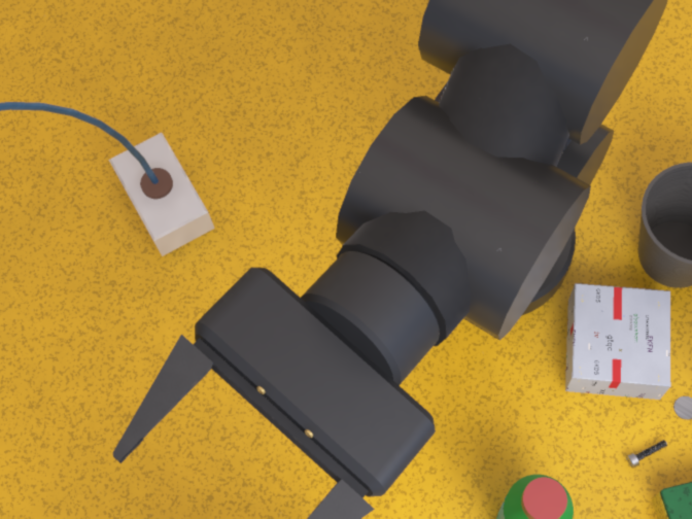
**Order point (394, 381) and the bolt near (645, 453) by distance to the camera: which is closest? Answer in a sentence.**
Between point (394, 381) and the bolt near (645, 453), the one more in the foreground is point (394, 381).

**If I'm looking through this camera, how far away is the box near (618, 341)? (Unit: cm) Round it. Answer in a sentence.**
From where the picture was taken, the box near (618, 341) is about 86 cm away.

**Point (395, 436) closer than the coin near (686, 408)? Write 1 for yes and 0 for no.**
1

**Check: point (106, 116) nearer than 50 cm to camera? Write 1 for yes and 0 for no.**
0

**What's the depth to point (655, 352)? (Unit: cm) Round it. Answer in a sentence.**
The depth of point (655, 352) is 85 cm.

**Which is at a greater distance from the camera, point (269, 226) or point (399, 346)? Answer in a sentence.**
As for point (269, 226) and point (399, 346), the farther away is point (269, 226).

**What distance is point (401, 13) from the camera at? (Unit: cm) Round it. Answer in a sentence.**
The camera depth at point (401, 13) is 104 cm.

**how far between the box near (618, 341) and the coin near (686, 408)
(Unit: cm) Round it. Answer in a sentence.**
Going straight from the box near (618, 341) to the coin near (686, 408) covers 8 cm.

